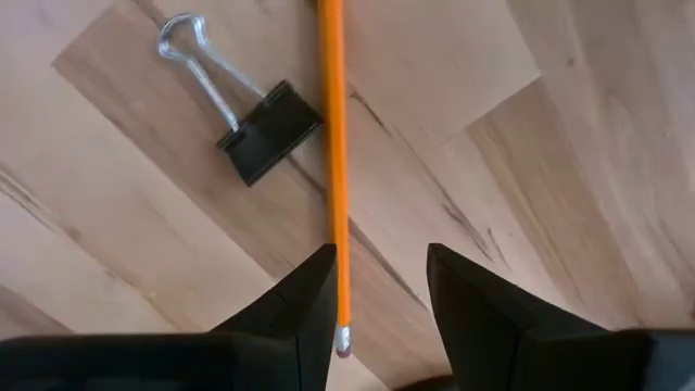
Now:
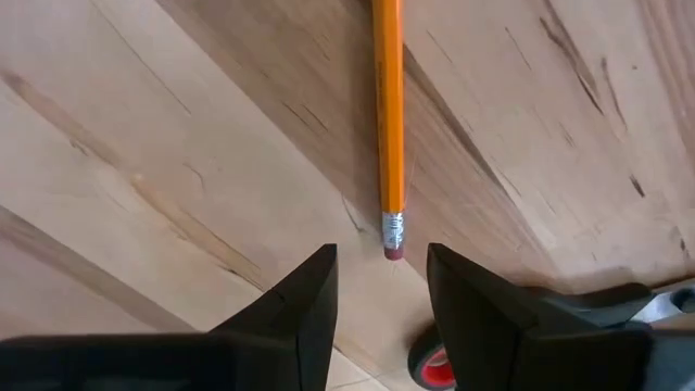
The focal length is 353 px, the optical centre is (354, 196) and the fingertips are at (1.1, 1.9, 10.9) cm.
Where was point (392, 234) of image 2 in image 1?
[341, 341]
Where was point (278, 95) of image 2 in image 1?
[261, 245]
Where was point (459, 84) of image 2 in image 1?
[389, 242]
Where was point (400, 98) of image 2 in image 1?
[345, 248]
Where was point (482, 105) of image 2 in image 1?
[406, 255]
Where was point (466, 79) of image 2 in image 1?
[394, 239]
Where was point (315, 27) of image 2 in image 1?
[288, 206]
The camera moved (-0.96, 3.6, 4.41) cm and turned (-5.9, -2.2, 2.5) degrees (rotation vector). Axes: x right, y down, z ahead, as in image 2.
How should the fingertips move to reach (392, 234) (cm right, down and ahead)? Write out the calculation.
Same point in image 1: (341, 341)
Lens distortion: small
Without the rotation = (341, 341) rotated by (5.9, 2.2, -2.5) degrees = (360, 300)
Disparity in y = 300 − 234 = 66 px
Pixels from centre = 300 − 196 = 104 px
Depth = (focal length × move down − pixels from centre × move ahead) / disparity = (353 × 3.6 − 104 × 4.41) / 66 = (1270.8 − 458.64) / 66 = 812.16 / 66 = 12.3 cm
Right of the camera = (x − centre x) × depth / focal length = (392 − 354) × 12.3 / 353 = 1.3 cm
Down from the camera = (y − centre y) × depth / focal length = (234 − 196) × 12.3 / 353 = 1.3 cm
From the fingertips = (right, down, depth) − fingertips = (1.3, 1.3, 12.3) − (1.1, 1.9, 10.9) = (0.2, -0.6, 1.4) cm
Between the fingers? maybe
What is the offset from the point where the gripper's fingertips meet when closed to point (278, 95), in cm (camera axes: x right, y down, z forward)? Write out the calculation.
Same point in image 1: (261, 245)
Lens distortion: small
Without the rotation = (261, 245) rotated by (5.9, 2.2, -2.5) degrees = (278, 212)
Disparity in y = 212 − 95 = 117 px
Pixels from centre = 212 − 196 = 16 px
Depth = (focal length × move down − pixels from centre × move ahead) / disparity = (353 × 3.6 − 16 × 4.41) / 117 = (1270.8 − 70.56) / 117 = 1200.24 / 117 = 10.3 cm
Right of the camera = (x − centre x) × depth / focal length = (278 − 354) × 10.3 / 353 = -2.2 cm
Down from the camera = (y − centre y) × depth / focal length = (95 − 196) × 10.3 / 353 = -2.9 cm
From the fingertips = (right, down, depth) − fingertips = (-2.2, -2.9, 10.3) − (1.1, 1.9, 10.9) = (-3.3, -4.8, -0.6) cm
Between the fingers? no
